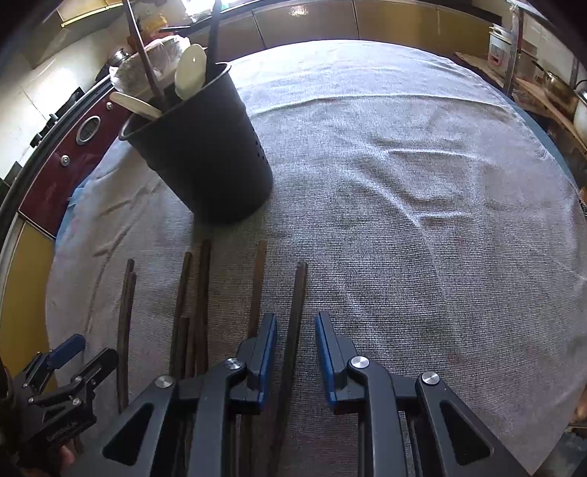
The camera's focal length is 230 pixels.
**How far is it from point (314, 121) over to the holder at (207, 151), in centimetres?**
~14 centimetres

**please estimate depth for point (243, 80)
Give it in centimetres.**
~34 centimetres

**How much is the distance from point (150, 380) to point (393, 223), in centimetres?**
~21 centimetres

**Let me know the depth of the holder at (207, 151). Give it in centimetres.**
~12 centimetres

**point (323, 253) or point (314, 121) nearer to camera**
point (323, 253)

**Give me the depth of point (393, 223). Give it in centimetres.**
~14 centimetres

